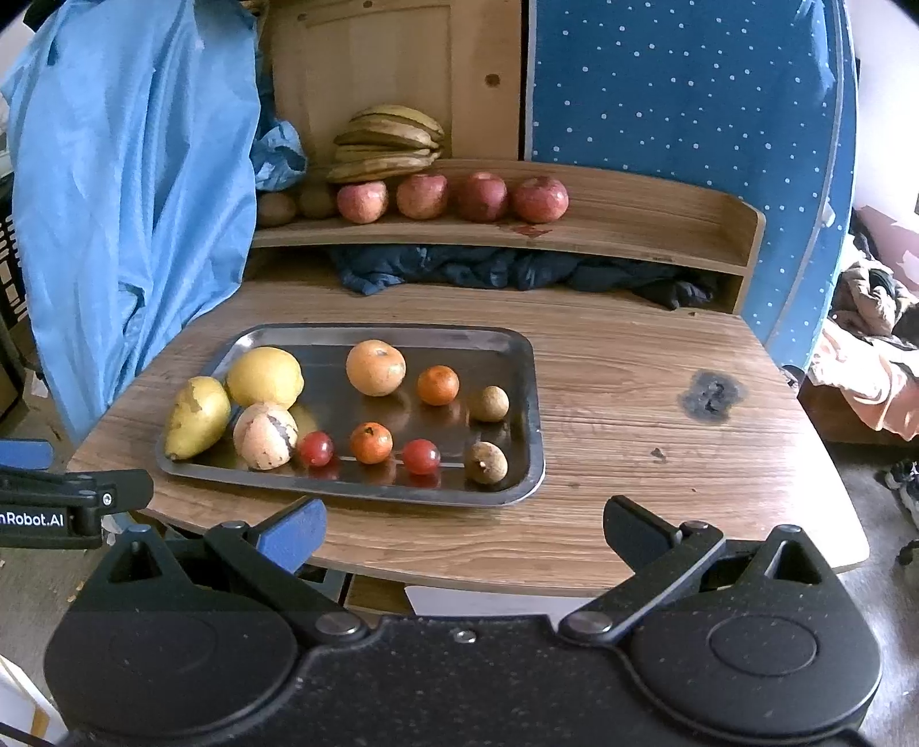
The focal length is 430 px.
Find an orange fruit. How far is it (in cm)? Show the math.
Position in the image: (438, 382)
Edge pixels: (417, 385), (459, 385)
Apparent size = 459 - 417 = 42 px
Real size ≈ 3.2 cm
Depth = focal length · real size / apparent size = 430 · 3.2 / 42 = 32.8 cm
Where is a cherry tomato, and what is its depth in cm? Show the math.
Position in the image: (419, 455)
Edge pixels: (402, 457), (440, 457)
Apparent size = 440 - 402 = 38 px
Real size ≈ 2.5 cm
Depth = focal length · real size / apparent size = 430 · 2.5 / 38 = 28.3 cm
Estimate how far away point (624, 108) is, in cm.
42.1
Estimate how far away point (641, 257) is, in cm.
44.4
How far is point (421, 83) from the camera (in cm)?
44.3
